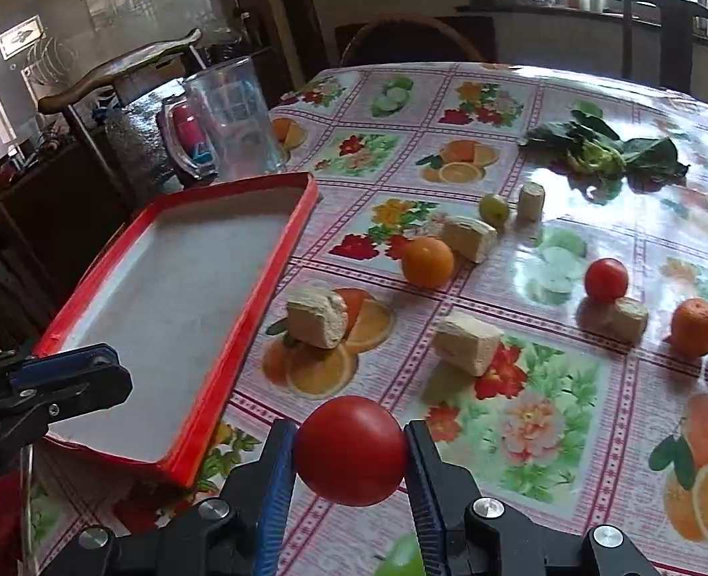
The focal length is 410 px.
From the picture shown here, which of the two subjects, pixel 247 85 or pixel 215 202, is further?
pixel 215 202

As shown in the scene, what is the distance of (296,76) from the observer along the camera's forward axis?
178.4cm

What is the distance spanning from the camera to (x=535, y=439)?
0.178m

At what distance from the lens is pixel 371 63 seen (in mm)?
1747

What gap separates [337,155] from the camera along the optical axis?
0.471 m

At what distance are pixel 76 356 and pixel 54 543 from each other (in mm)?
139

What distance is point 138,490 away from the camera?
19.6 centimetres

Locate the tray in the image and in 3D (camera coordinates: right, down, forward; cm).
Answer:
(176, 300), at (-15.0, 0.8, 32.3)

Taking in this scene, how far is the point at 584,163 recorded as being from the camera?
0.325 m

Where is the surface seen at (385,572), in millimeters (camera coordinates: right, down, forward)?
(14, 122, 146)

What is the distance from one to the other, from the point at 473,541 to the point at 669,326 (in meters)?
0.224

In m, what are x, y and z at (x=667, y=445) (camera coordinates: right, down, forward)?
(0.161, 0.075, 0.152)

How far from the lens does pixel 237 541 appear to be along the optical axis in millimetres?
67

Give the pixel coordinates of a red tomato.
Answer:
(350,450)

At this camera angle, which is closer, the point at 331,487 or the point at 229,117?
the point at 331,487

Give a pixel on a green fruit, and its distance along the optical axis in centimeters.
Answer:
(494, 207), 29.8 centimeters

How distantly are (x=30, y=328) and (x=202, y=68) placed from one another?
3.124 ft

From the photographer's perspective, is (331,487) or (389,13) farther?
(389,13)

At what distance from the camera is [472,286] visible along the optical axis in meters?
0.267

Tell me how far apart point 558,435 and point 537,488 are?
0.031m
